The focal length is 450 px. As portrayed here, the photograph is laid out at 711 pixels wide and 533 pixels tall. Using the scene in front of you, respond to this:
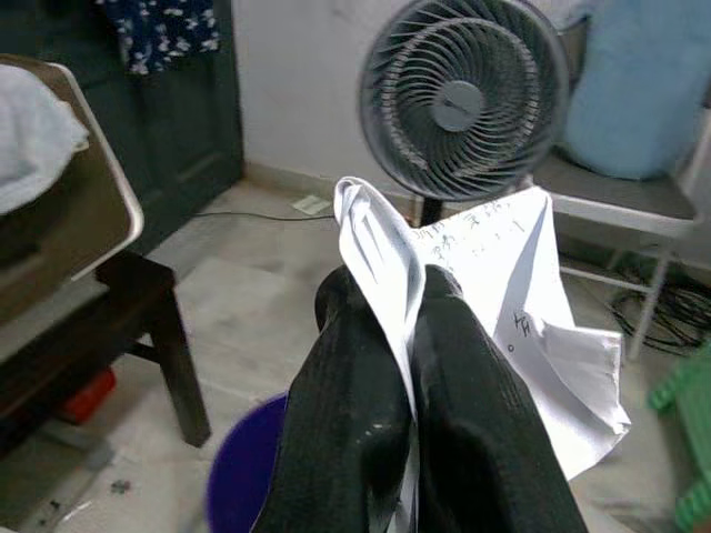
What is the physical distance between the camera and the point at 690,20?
96.0 cm

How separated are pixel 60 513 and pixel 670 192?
1.393 metres

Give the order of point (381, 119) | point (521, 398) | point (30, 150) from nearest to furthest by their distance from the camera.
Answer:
1. point (521, 398)
2. point (30, 150)
3. point (381, 119)

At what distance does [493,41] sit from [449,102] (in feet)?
0.273

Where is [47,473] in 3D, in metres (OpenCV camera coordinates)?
(-0.564, 0.382, 0.804)

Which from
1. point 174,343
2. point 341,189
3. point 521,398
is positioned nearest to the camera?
point 521,398

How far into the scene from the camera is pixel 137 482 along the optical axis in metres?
0.820

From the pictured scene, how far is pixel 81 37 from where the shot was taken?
0.932 m

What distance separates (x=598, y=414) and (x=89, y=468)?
3.166ft

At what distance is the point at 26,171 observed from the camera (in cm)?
38.4

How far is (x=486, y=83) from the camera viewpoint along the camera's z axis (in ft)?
1.781

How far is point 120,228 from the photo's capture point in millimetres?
519

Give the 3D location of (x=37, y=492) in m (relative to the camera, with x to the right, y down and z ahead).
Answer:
(-0.565, 0.404, 0.782)

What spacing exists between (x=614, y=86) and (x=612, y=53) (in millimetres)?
73

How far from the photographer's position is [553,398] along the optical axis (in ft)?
0.372

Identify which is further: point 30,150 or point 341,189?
point 30,150

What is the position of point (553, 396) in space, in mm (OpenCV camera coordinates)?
(50, 34, 113)

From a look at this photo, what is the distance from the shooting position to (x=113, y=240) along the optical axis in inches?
20.20

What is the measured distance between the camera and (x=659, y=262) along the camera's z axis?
108.4 centimetres

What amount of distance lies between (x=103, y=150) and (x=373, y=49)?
13.28 inches

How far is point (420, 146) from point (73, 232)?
42.4 cm

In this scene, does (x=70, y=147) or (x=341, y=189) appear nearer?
(x=341, y=189)
